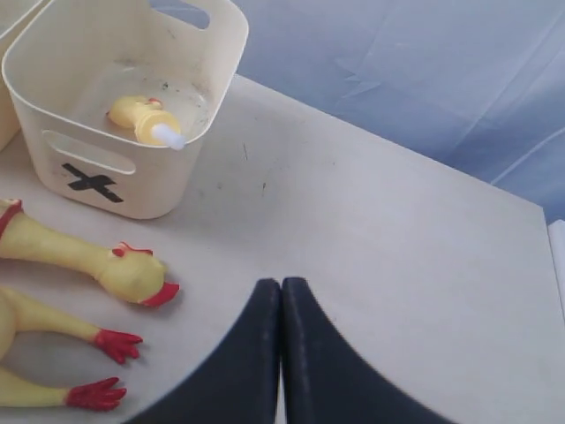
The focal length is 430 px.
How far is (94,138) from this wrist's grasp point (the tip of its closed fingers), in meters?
0.295

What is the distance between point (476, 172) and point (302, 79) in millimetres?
380

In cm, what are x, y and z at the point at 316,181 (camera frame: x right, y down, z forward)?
(4.9, -1.7, 59.8)

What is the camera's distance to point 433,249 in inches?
23.41

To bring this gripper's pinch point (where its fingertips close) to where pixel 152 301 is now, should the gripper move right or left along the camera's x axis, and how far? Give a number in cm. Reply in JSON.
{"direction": "left", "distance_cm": 12.3}

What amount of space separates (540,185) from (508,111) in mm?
195

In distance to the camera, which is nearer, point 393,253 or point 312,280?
point 312,280

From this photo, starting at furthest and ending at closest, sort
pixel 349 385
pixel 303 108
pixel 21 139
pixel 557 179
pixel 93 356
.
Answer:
1. pixel 557 179
2. pixel 303 108
3. pixel 21 139
4. pixel 93 356
5. pixel 349 385

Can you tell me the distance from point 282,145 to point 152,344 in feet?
1.037

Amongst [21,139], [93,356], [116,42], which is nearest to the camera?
[93,356]

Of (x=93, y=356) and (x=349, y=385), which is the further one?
(x=93, y=356)

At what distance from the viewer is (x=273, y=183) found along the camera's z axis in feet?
1.878

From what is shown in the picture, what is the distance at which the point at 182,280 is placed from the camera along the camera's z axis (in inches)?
18.10

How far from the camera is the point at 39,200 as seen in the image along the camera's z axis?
46.0 centimetres

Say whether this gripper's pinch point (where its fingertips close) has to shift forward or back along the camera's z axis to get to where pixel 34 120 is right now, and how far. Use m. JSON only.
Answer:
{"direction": "forward", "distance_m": 0.242}

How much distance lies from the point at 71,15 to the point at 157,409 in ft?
1.588

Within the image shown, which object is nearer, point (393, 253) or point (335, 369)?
point (335, 369)

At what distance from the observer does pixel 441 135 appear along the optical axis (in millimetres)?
800

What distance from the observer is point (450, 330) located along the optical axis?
0.530m

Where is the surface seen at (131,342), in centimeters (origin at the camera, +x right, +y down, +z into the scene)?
(-13.7, 13.6, 40.1)

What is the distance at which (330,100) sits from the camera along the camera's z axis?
2.682ft

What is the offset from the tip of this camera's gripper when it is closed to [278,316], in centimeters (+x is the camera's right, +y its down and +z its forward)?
(0.0, -0.5, -2.6)

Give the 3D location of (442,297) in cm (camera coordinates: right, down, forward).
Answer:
(20.5, 13.1, 55.4)

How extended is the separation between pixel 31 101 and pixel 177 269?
0.706ft

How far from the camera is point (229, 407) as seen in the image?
6.2cm

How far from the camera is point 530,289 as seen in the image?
1.998 ft

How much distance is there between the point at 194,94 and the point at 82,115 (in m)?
0.151
